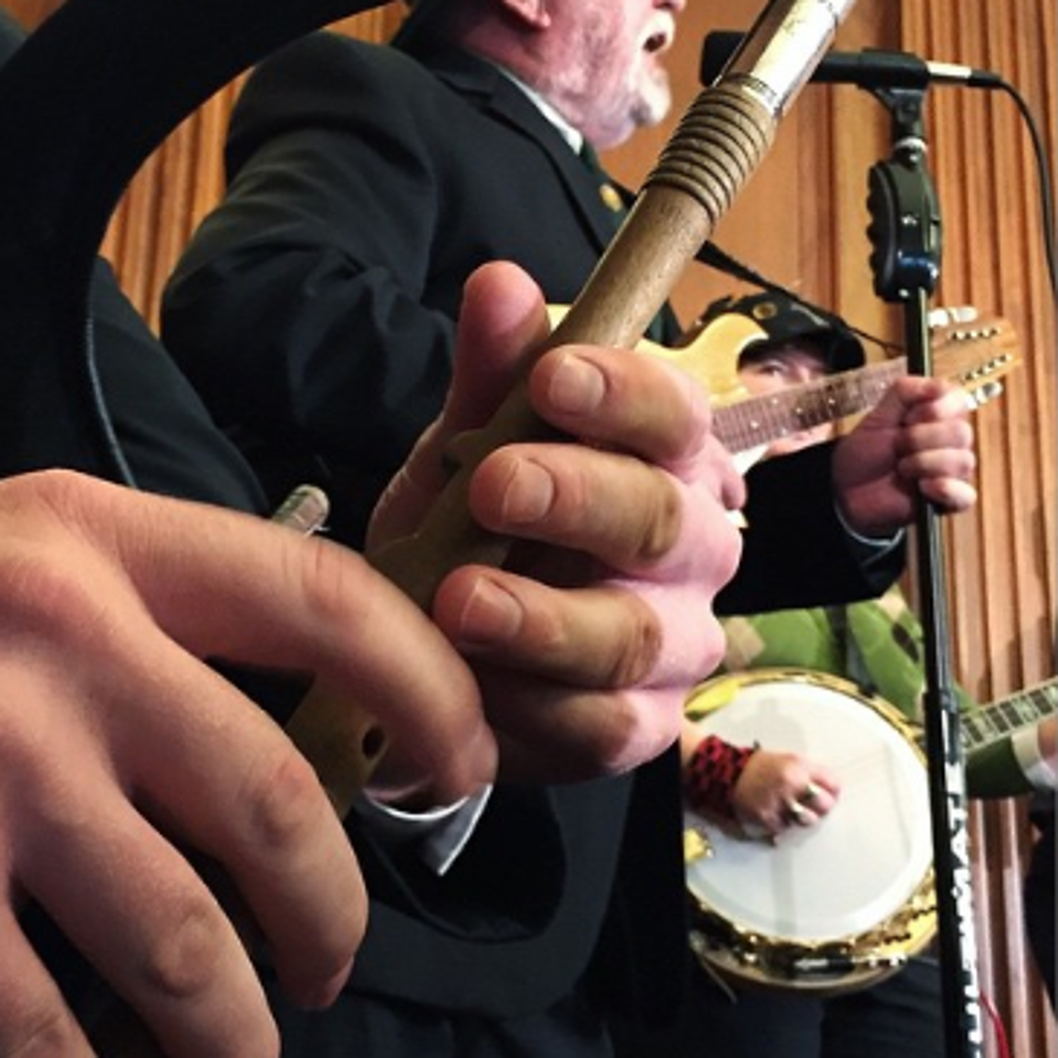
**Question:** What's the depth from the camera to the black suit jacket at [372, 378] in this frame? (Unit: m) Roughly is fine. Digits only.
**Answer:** 2.0

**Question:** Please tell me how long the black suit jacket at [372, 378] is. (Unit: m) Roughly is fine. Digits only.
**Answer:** 0.8

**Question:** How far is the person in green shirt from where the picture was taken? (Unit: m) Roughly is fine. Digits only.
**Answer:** 2.5

